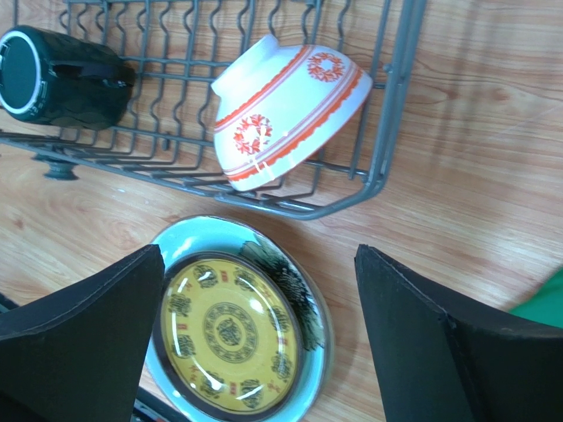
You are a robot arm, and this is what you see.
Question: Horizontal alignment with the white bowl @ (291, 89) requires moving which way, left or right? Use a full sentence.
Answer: To bring the tool in line with the white bowl @ (291, 89), nudge it right.

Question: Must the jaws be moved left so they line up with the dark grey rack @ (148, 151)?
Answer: Yes

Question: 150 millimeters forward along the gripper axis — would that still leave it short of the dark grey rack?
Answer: Yes

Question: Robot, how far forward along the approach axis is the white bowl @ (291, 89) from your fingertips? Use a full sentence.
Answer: In the pointing direction, the distance still to close between the jaws and the white bowl @ (291, 89) is 98 millimeters.

